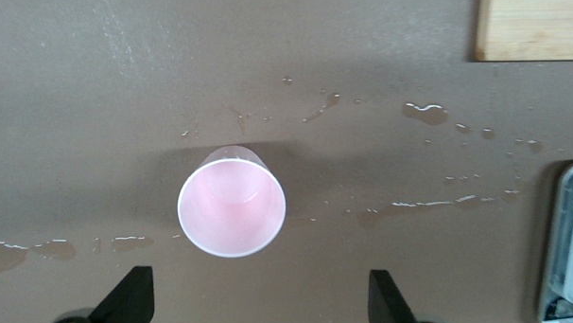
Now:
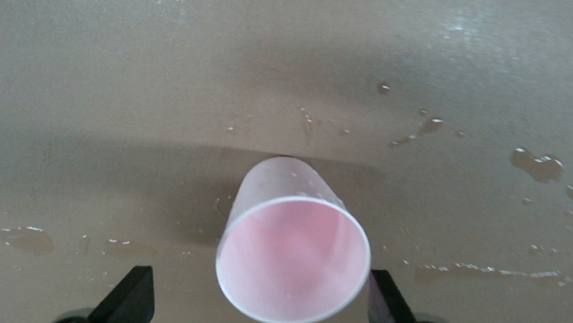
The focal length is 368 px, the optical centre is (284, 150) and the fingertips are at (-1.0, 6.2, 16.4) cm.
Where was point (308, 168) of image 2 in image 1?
[244, 148]
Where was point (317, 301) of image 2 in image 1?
[260, 236]
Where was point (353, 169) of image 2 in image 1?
[282, 144]
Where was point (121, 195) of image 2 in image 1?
[117, 200]
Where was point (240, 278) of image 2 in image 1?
[204, 231]
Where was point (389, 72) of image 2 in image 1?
[288, 68]
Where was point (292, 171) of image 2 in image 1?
[226, 150]
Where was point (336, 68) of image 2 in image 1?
[249, 74]
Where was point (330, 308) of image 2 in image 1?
[268, 237]
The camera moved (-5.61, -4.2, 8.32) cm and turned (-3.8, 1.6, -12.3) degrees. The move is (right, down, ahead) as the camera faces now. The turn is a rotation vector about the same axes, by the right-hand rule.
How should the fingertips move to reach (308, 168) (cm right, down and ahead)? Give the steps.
Same point in image 1: (244, 148)
Lens distortion: small
Corrected for the turn = (244, 148) rotated by (3.8, -1.6, 12.3) degrees = (237, 114)
Shift in x = 237 − 308 = -71 px
Pixels from centre = 237 − 284 = -47 px
Depth = (focal length × move right − pixels from centre × move ahead) / shift = (368 × (-5.61) − (-47) × 8.32) / (-71) = (-2064.48 − (-391.04)) / (-71) = -1673.44 / (-71) = 23.6 cm
Right of the camera = (x − centre x) × depth / focal length = (308 − 284) × 23.6 / 368 = 1.5 cm
Down from the camera = (y − centre y) × depth / focal length = (168 − 150) × 23.6 / 368 = 1.2 cm
From the fingertips = (right, down, depth) − fingertips = (1.5, 1.2, 23.6) − (-1.0, 6.2, 16.4) = (2.5, -5.0, 7.2) cm
Between the fingers? no
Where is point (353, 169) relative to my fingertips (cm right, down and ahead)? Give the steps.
Same point in image 1: (282, 144)
Lens distortion: small
Corrected for the turn = (282, 144) rotated by (3.8, -1.6, 12.3) degrees = (276, 118)
Shift in x = 276 − 353 = -77 px
Pixels from centre = 276 − 284 = -8 px
Depth = (focal length × move right − pixels from centre × move ahead) / shift = (368 × (-5.61) − (-8) × 8.32) / (-77) = (-2064.48 − (-66.56)) / (-77) = -1997.92 / (-77) = 25.9 cm
Right of the camera = (x − centre x) × depth / focal length = (353 − 284) × 25.9 / 368 = 4.9 cm
Down from the camera = (y − centre y) × depth / focal length = (169 − 150) × 25.9 / 368 = 1.3 cm
From the fingertips = (right, down, depth) − fingertips = (4.9, 1.3, 25.9) − (-1.0, 6.2, 16.4) = (5.9, -4.9, 9.5) cm
Between the fingers? no
